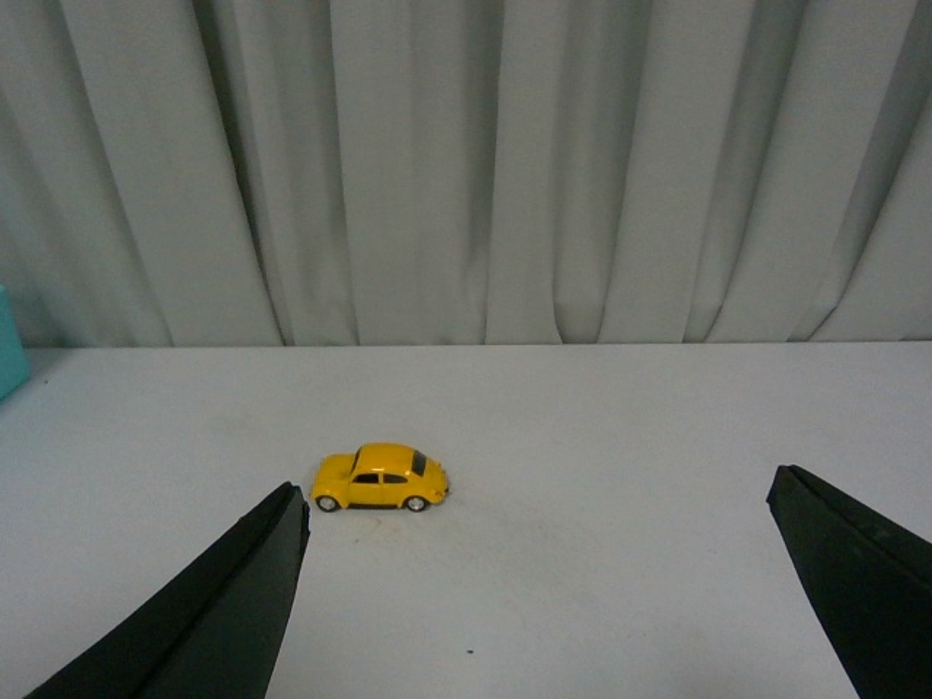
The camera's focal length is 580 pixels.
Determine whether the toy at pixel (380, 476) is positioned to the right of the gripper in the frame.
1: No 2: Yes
1

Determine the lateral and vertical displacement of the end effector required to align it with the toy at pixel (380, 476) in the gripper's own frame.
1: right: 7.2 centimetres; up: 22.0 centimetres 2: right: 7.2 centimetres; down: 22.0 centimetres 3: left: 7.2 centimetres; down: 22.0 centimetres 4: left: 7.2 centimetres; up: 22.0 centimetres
3

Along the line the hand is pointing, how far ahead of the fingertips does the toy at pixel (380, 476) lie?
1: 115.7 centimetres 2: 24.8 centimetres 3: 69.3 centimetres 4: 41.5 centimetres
2

